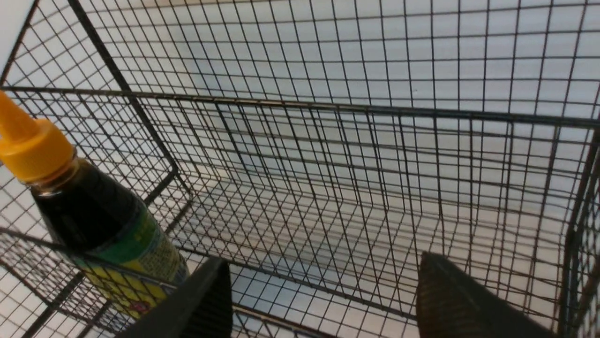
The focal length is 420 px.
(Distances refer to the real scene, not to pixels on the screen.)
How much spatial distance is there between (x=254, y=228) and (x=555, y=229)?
275mm

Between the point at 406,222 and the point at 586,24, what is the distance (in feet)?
0.686

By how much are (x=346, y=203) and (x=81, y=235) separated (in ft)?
0.869

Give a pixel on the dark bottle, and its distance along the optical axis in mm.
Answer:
(98,225), 223 mm

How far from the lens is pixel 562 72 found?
294 mm

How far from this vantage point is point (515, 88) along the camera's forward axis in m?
0.320

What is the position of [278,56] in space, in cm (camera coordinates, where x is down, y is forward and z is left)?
(-10.8, 38.1, 2.8)

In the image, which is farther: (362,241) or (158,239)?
(362,241)

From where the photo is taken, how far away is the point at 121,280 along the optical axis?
0.800ft

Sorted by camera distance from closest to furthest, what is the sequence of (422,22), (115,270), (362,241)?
(115,270) < (422,22) < (362,241)

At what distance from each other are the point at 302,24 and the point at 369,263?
0.690ft

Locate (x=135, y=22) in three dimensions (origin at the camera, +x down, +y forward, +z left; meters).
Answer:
(-0.158, 0.438, 0.178)

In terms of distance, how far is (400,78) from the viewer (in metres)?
0.347

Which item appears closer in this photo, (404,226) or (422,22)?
(422,22)

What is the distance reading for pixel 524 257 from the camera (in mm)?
337

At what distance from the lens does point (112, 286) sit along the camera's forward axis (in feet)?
0.834

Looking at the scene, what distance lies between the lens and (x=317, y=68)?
37.3 centimetres

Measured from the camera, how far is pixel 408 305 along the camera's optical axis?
1.078 feet
